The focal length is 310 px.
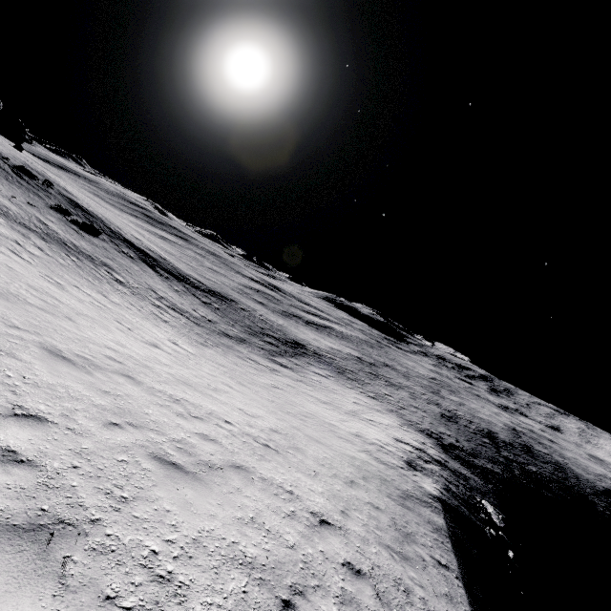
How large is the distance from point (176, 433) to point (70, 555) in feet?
12.7

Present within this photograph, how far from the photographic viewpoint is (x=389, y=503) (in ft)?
34.8

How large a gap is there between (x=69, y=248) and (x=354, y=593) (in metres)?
26.9

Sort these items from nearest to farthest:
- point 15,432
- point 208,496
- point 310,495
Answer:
point 15,432
point 208,496
point 310,495

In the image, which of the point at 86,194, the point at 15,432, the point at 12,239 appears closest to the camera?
the point at 15,432

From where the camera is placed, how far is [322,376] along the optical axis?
3397 centimetres

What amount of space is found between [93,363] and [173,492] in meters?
4.91

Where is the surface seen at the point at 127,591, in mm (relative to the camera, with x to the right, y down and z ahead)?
(-1758, 2822, 3016)

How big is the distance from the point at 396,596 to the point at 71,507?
6010 mm

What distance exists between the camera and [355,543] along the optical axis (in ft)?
22.1

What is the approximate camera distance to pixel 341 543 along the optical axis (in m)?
6.35

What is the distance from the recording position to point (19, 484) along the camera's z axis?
3.43 meters

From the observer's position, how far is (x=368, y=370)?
1991 inches

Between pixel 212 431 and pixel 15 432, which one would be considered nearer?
pixel 15 432

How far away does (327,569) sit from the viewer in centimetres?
529

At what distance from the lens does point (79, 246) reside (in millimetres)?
25266

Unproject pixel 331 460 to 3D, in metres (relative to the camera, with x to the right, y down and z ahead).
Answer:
(0.98, 5.81, 11.44)

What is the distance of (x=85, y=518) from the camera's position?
350cm

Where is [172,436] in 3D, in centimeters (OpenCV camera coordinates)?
(-286, 282, 657)

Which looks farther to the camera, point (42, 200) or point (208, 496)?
point (42, 200)

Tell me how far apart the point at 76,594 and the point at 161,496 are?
6.01 feet

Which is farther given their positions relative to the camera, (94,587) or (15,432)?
(15,432)

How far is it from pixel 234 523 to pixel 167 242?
265ft
